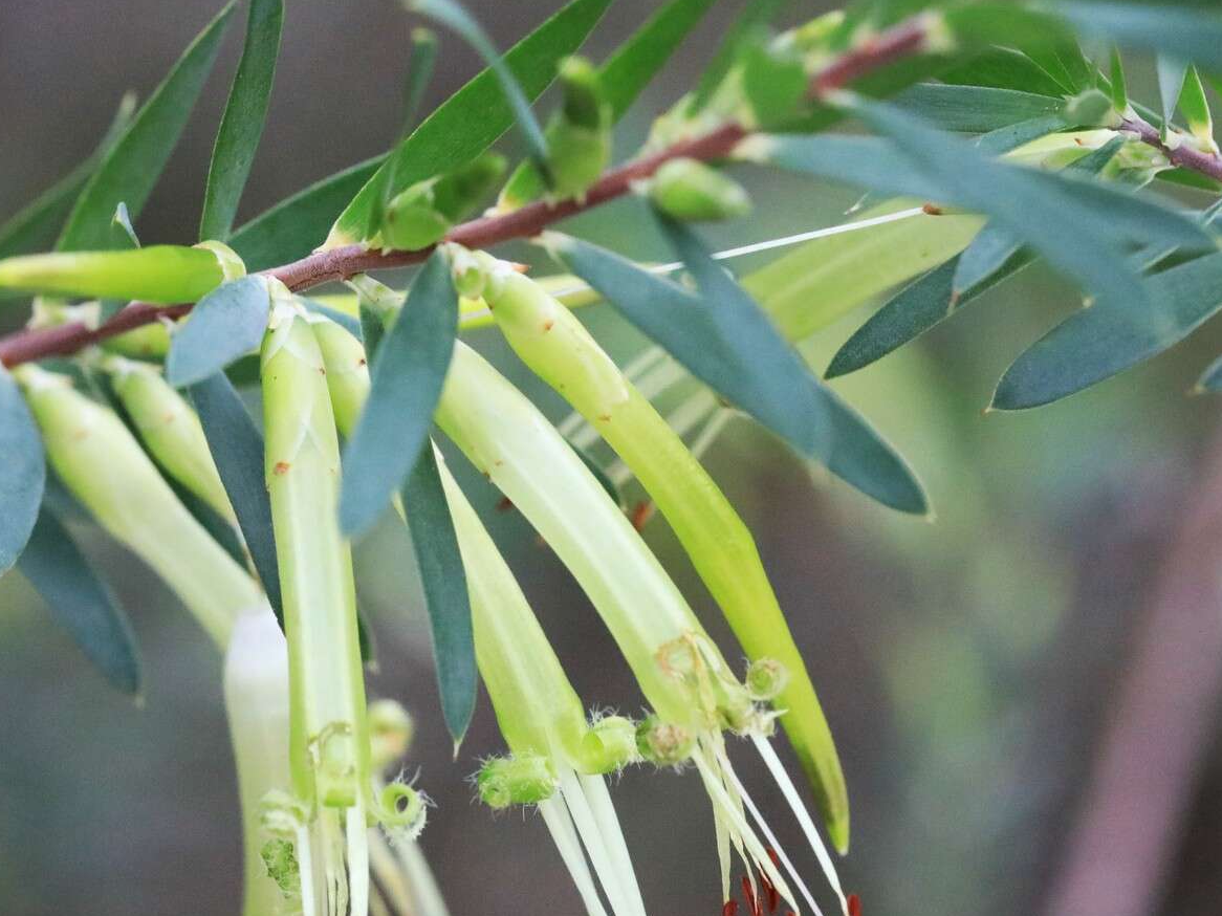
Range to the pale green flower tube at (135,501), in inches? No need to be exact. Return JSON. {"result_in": 4}
